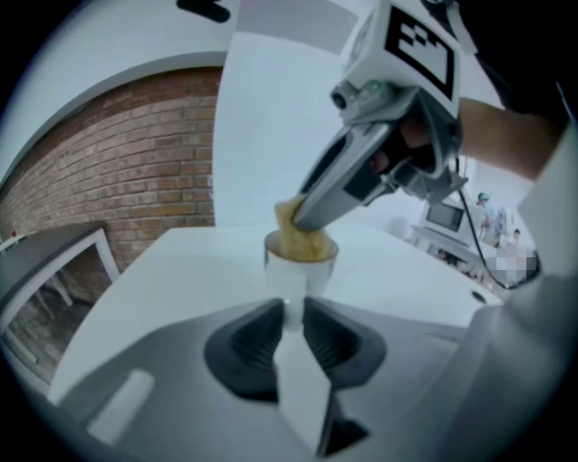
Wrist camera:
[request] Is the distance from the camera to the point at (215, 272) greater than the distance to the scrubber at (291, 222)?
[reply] Yes.
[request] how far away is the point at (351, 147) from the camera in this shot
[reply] 77 millimeters.
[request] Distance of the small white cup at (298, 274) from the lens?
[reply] 122 millimeters.
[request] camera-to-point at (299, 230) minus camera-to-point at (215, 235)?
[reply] -218 millimeters.
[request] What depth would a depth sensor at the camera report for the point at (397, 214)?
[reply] 643 millimeters.
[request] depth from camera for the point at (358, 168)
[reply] 70 millimeters.
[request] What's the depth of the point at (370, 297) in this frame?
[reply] 180 millimeters.
